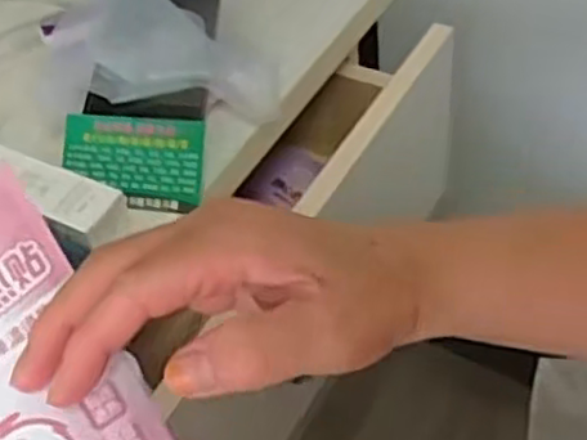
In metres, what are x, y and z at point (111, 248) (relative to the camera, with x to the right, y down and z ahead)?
(-0.063, 0.010, 0.296)

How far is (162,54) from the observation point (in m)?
0.53

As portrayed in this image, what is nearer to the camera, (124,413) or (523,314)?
(124,413)

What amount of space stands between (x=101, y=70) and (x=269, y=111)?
0.11m

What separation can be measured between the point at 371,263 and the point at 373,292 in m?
0.01

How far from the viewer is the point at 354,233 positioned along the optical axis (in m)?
0.31

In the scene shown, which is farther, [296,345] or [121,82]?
[121,82]

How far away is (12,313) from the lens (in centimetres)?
29.5

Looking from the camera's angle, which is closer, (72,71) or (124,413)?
(124,413)

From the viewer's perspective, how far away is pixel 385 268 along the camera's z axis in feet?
0.99

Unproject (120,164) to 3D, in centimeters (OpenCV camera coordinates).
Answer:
(-10.1, -3.3, 49.9)

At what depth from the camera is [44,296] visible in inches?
11.76

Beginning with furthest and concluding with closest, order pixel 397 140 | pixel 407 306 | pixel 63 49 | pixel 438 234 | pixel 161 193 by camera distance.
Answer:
1. pixel 397 140
2. pixel 63 49
3. pixel 161 193
4. pixel 438 234
5. pixel 407 306

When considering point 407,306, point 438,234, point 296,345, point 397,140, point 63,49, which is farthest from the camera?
point 397,140

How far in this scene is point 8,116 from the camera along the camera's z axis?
55.6 centimetres

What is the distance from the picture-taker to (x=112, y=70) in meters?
0.53

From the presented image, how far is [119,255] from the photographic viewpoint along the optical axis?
290 mm

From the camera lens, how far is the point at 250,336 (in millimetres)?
268

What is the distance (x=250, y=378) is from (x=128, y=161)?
25.7 cm

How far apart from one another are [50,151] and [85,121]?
0.05m

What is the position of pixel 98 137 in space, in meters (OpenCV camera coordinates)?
(-0.115, -0.049, 0.501)

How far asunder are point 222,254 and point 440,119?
53.5 centimetres

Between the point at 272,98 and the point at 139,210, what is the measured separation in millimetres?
109
